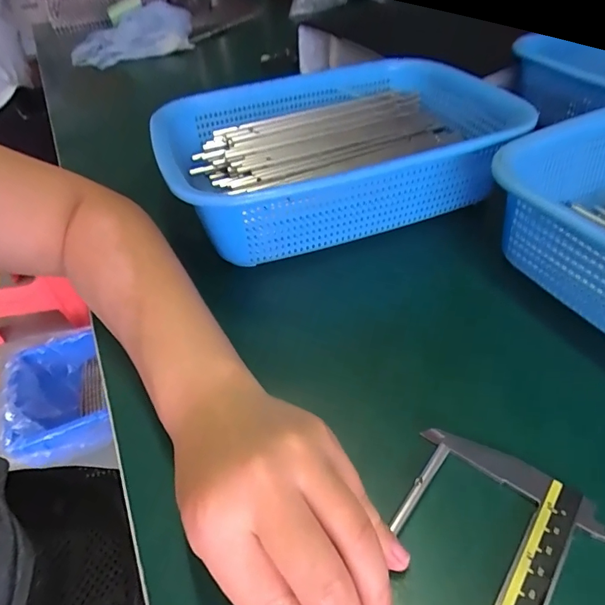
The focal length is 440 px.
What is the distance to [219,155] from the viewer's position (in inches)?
15.36

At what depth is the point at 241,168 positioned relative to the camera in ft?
1.25

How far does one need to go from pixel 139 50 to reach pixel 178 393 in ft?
2.25

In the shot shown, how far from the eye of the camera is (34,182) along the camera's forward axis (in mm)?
266

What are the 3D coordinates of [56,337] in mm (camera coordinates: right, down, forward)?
(-604, 87, 1075)

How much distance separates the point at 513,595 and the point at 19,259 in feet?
0.99

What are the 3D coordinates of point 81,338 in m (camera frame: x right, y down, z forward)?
(-0.549, 0.089, 1.087)

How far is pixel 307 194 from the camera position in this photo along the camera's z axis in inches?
11.21

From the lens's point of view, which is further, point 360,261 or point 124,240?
point 360,261

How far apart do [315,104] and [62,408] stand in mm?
992

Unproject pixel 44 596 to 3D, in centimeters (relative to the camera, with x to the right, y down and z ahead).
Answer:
(-15.2, 17.3, 25.7)

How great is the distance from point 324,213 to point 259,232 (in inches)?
1.89

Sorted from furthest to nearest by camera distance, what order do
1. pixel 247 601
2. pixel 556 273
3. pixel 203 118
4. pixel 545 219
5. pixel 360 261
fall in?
pixel 203 118 > pixel 360 261 > pixel 556 273 > pixel 545 219 > pixel 247 601

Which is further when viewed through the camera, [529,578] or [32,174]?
[32,174]

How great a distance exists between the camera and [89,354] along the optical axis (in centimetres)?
110.7

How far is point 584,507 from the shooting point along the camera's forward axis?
0.642 feet

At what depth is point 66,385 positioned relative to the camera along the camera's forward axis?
1.09m

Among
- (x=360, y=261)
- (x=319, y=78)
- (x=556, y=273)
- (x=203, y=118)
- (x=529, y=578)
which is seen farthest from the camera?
(x=319, y=78)

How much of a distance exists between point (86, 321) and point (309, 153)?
3.355 ft

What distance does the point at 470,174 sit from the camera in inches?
13.16

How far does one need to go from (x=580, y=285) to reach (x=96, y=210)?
12.06 inches

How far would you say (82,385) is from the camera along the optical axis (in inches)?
43.42
